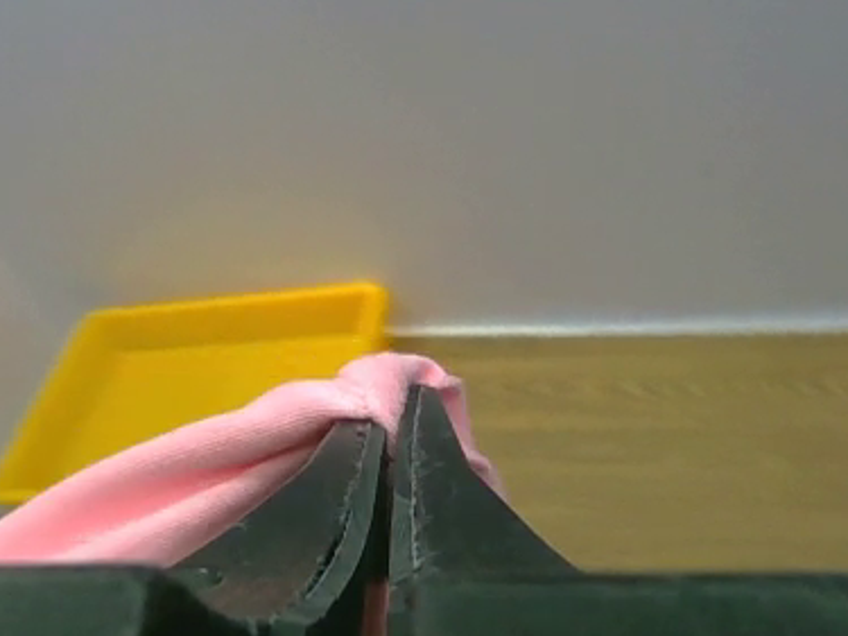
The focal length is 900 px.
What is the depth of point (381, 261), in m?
0.848
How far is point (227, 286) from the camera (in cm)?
93.8
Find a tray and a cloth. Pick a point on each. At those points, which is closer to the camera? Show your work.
Tray: at (188, 367), depth ~ 97.0 cm
Cloth: at (177, 480), depth ~ 14.8 cm
Depths: 14.8 < 97.0
Closer to the camera: cloth
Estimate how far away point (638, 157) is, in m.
0.687
